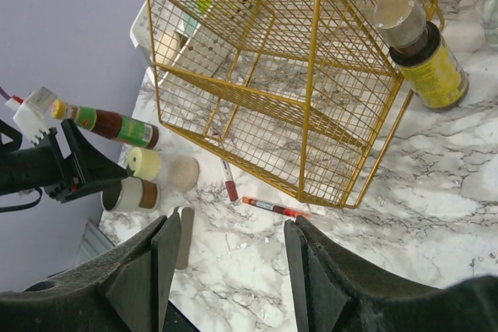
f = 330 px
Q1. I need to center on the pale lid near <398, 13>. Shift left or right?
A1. Right

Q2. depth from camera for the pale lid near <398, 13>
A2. Around 8 in

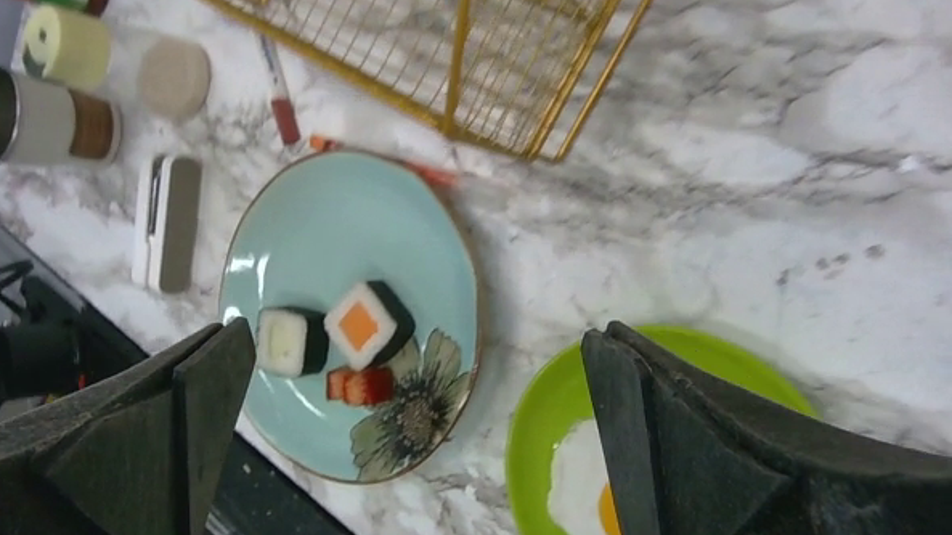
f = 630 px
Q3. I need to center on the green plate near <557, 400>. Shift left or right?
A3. Right

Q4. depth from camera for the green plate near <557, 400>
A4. Around 12 in

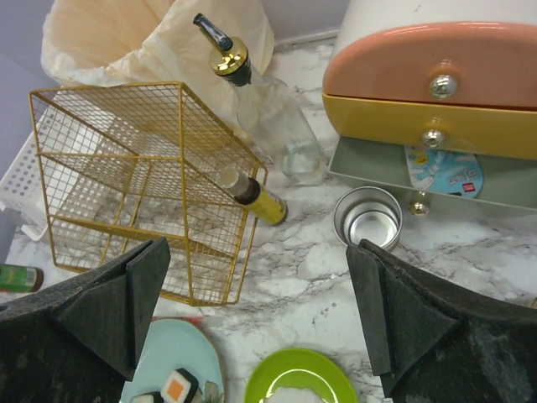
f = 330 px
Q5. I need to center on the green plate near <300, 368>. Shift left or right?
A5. Right

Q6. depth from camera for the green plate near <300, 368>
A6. Around 17 in

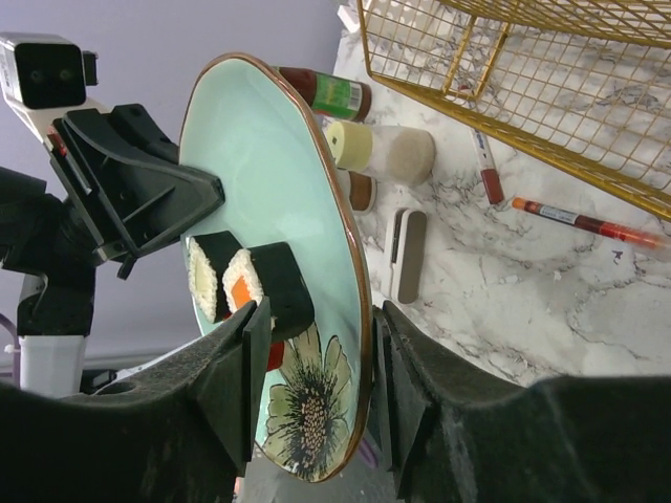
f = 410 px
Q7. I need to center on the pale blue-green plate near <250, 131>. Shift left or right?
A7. Left

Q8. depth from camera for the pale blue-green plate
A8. Around 8 in

